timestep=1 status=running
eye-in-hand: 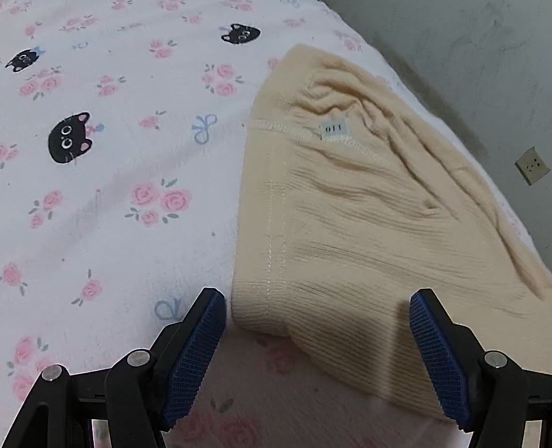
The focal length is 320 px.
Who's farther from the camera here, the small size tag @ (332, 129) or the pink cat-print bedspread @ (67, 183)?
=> small size tag
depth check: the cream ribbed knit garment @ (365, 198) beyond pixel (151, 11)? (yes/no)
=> no
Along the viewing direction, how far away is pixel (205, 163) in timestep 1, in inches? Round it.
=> 7
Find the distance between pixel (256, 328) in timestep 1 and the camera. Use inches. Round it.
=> 5
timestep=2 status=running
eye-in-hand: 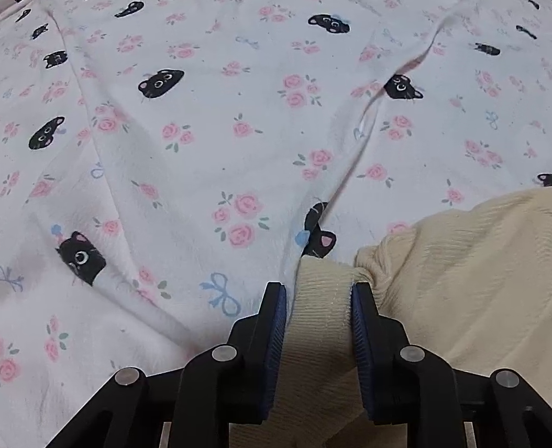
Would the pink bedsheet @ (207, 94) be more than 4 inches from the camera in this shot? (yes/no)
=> yes
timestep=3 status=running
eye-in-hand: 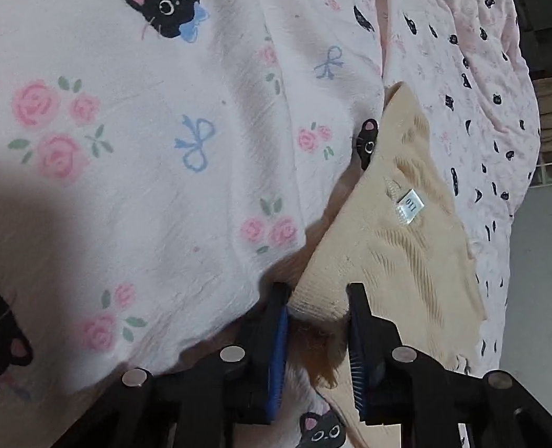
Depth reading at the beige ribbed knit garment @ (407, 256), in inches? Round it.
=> 7
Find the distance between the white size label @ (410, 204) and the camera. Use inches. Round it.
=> 7
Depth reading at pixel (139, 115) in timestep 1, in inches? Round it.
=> 7
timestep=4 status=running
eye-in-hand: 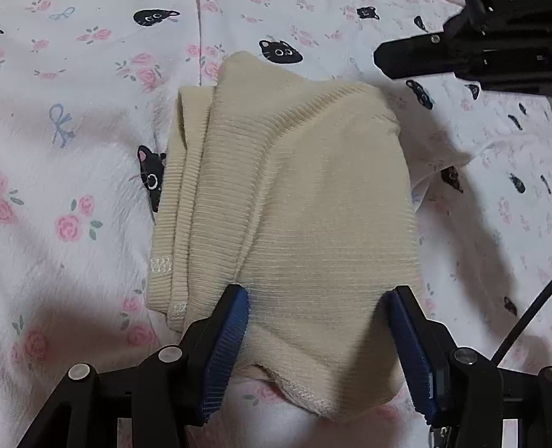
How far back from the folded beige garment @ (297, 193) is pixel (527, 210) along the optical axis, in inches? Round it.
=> 6
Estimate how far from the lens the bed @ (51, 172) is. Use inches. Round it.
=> 4
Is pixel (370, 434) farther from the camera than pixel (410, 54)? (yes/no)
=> no
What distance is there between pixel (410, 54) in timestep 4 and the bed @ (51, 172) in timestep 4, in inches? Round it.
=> 7
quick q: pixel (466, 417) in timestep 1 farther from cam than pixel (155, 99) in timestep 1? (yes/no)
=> no
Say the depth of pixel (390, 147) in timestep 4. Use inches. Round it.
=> 6
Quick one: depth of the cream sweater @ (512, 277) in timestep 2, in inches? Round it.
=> 5
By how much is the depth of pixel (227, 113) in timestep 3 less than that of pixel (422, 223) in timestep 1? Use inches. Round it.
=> 2
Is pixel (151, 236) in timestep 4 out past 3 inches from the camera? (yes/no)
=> yes
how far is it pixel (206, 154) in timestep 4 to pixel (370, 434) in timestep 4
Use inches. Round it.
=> 5
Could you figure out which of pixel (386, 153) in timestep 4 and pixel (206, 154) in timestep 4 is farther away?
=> pixel (386, 153) in timestep 4
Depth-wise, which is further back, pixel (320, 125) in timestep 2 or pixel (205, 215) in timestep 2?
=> pixel (320, 125) in timestep 2
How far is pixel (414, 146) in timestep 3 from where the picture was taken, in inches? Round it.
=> 8
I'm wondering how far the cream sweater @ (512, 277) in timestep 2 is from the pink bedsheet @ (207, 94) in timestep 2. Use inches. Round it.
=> 8
